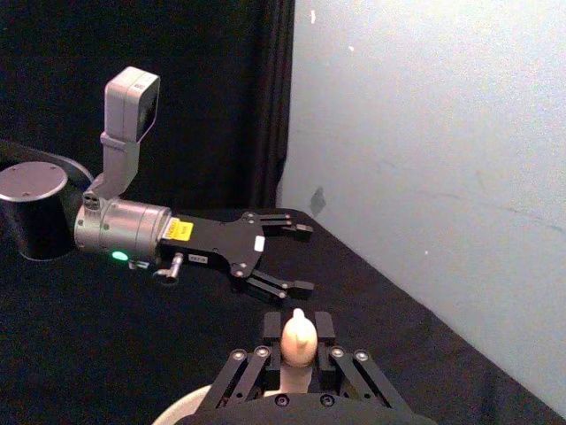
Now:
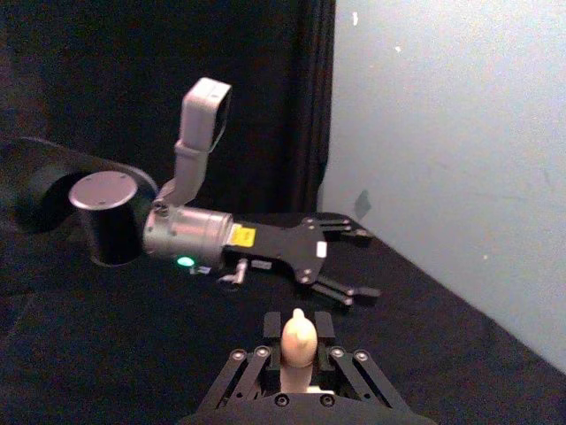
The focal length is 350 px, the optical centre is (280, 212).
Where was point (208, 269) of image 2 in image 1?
[146, 264]
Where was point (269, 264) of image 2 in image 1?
[205, 258]
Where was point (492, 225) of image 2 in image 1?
[432, 221]
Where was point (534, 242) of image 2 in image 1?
[468, 237]
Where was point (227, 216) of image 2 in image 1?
[163, 210]
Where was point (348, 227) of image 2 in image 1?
[289, 222]
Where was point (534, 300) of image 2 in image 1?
[467, 292]
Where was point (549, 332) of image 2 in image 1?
[479, 321]
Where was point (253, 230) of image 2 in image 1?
[190, 224]
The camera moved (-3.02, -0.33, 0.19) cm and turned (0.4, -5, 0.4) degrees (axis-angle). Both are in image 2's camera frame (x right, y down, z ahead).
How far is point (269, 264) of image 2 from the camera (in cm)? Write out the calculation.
In image 1: (205, 258)
Lens distortion: small
Without the rotation = (205, 258) rotated by (-0.4, 5, -0.4) degrees = (237, 260)
Disparity in x = 237 - 269 = -32 px
Pixels from centre = 237 - 280 = -43 px
Depth = (focal length * move right - pixels from centre * move ahead) / disparity = (350 * (-3.02) - (-43) * 0.19) / (-32) = (-1057 - (-8.17)) / (-32) = -1048.83 / (-32) = 32.8 cm
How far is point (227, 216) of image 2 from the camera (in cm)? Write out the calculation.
In image 1: (163, 210)
Lens distortion: small
Without the rotation = (163, 210) rotated by (-0.4, 5, -0.4) degrees = (196, 213)
Disparity in x = 196 - 227 = -31 px
Pixels from centre = 196 - 280 = -84 px
Depth = (focal length * move right - pixels from centre * move ahead) / disparity = (350 * (-3.02) - (-84) * 0.19) / (-31) = (-1057 - (-15.96)) / (-31) = -1041.04 / (-31) = 33.6 cm
